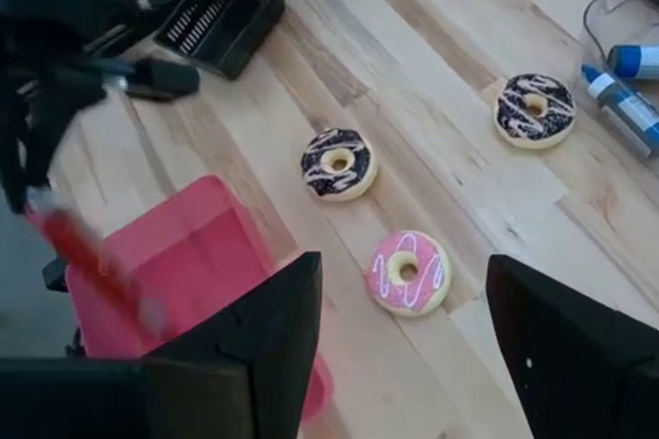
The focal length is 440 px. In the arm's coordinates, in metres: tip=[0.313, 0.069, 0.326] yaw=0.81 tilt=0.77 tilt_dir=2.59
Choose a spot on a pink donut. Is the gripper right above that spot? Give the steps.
Pink donut: pixel (411, 298)
Spot straight below the gripper: (446, 348)
Offset right in the picture ~ -0.029 m
Offset up in the picture ~ 0.044 m
Picture right, in the arm's axes = (cos(yaw), sin(yaw)) = (cos(0.81), sin(0.81)) = (0.689, 0.724)
Picture up, in the arm's axes = (-sin(yaw), cos(yaw)) = (-0.724, 0.689)
Move = offset right * picture right + offset up * picture up = -0.029 * (0.689, 0.724) + 0.044 * (-0.724, 0.689) = (-0.052, 0.009) m
Target = tip + move = (0.313, 0.069) + (-0.052, 0.009) = (0.261, 0.078) m
Length of the move = sqrt((-0.052)**2 + 0.009**2) = 0.053 m
Lined up (within 0.02 m)? 0.053 >= 0.02, so no
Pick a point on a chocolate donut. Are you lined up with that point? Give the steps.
Chocolate donut: pixel (534, 113)
Spot straight below the gripper: (446, 348)
Offset right in the picture ~ 0.108 m
Offset up in the picture ~ 0.234 m
Picture right, in the arm's axes = (cos(yaw), sin(yaw)) = (cos(0.81), sin(0.81)) = (0.689, 0.724)
Picture up, in the arm's axes = (-sin(yaw), cos(yaw)) = (-0.724, 0.689)
Move = offset right * picture right + offset up * picture up = 0.108 * (0.689, 0.724) + 0.234 * (-0.724, 0.689) = (-0.095, 0.239) m
Target = tip + move = (0.313, 0.069) + (-0.095, 0.239) = (0.218, 0.308) m
Length of the move = sqrt((-0.095)**2 + 0.239**2) = 0.257 m
Lined up (within 0.02 m)? 0.257 >= 0.02, so no
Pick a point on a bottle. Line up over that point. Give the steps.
Bottle: pixel (633, 117)
Spot straight below the gripper: (446, 348)
Offset right in the picture ~ 0.195 m
Offset up in the picture ~ 0.211 m
Picture right, in the arm's axes = (cos(yaw), sin(yaw)) = (cos(0.81), sin(0.81)) = (0.689, 0.724)
Picture up, in the arm's axes = (-sin(yaw), cos(yaw)) = (-0.724, 0.689)
Move = offset right * picture right + offset up * picture up = 0.195 * (0.689, 0.724) + 0.211 * (-0.724, 0.689) = (-0.018, 0.287) m
Target = tip + move = (0.313, 0.069) + (-0.018, 0.287) = (0.295, 0.356) m
Length of the move = sqrt((-0.018)**2 + 0.287**2) = 0.288 m
Lined up already (within 0.02 m)? 0.288 >= 0.02, so no
